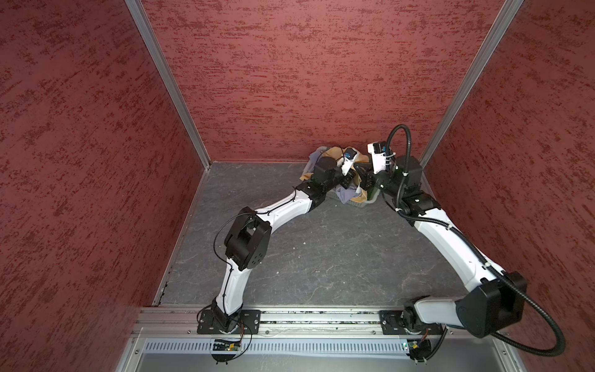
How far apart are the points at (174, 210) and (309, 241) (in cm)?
60.7
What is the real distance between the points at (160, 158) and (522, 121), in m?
1.263
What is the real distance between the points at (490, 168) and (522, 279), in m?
0.553
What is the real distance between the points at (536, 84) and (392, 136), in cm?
49.0
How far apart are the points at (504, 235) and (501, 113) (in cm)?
42.1
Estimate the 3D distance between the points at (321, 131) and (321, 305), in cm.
76.5
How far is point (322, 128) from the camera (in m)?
1.112
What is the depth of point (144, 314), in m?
0.777
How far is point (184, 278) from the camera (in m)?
0.849
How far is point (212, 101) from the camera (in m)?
0.999
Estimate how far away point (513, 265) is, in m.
0.728
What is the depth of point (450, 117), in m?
1.042
